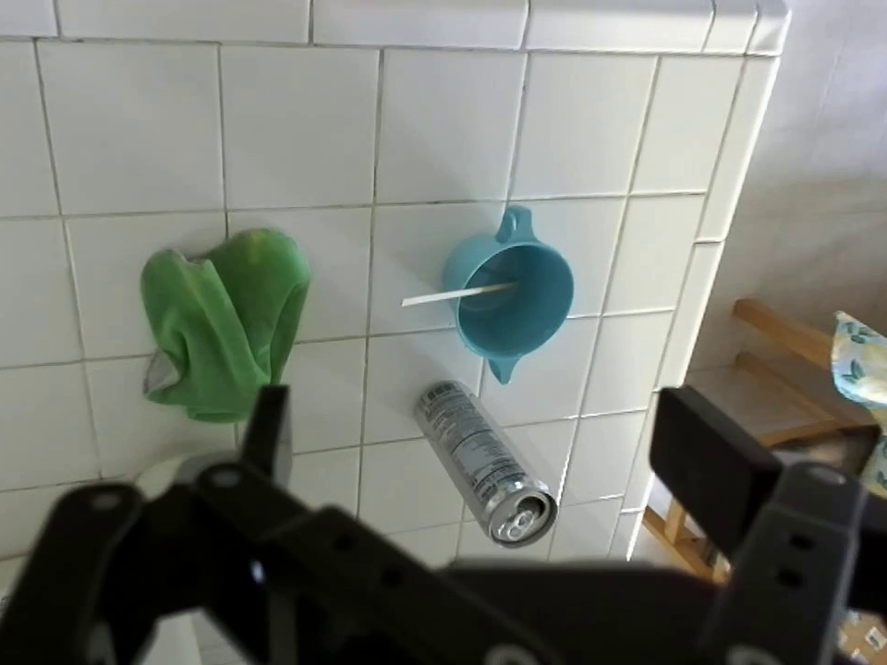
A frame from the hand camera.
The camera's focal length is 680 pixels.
1. open gripper how much for the silver can located at column 486, row 462? Measure in cm. Tell me briefly.
About 5.3 cm, judging by the image.
2. What size is the silver can located at column 486, row 462 along its longest edge? Measure in cm. Answer in a sentence.
It comes to about 15.6 cm.
3. Depth estimate for the green cloth located at column 224, row 333, please. Measure in cm. Tell me briefly.
49.3 cm, roughly.
